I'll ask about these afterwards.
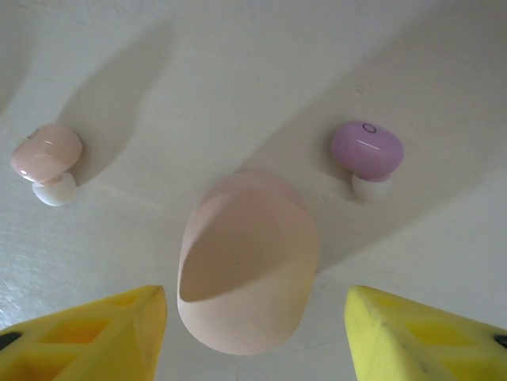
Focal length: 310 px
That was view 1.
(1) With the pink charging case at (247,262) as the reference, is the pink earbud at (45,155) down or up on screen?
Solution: up
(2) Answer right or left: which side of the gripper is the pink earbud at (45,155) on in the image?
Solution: left
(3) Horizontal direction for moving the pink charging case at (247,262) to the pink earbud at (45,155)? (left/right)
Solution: left
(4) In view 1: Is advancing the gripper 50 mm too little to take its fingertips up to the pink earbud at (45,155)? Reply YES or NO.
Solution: NO
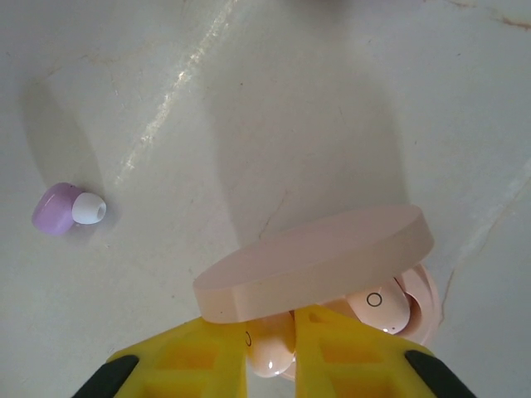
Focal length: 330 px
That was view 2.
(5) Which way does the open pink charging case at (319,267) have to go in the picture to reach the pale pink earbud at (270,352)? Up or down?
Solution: down
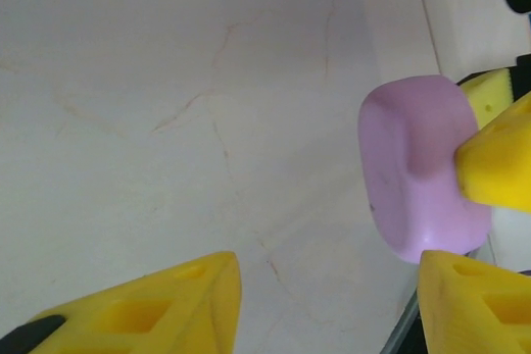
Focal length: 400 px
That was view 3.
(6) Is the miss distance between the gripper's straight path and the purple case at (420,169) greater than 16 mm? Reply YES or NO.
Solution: YES
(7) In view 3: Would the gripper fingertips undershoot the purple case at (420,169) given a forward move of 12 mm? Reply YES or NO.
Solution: YES
